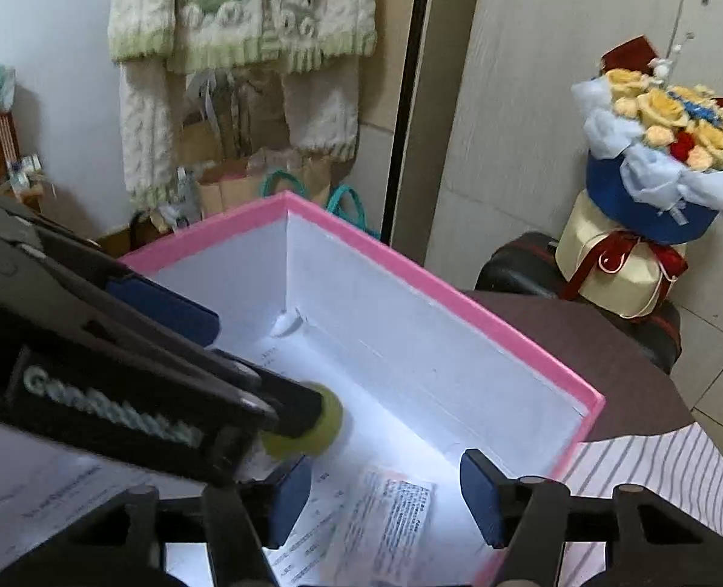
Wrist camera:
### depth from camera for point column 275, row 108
~122.5 cm

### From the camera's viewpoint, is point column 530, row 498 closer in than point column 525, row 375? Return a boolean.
true

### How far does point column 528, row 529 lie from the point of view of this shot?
~6.8 cm

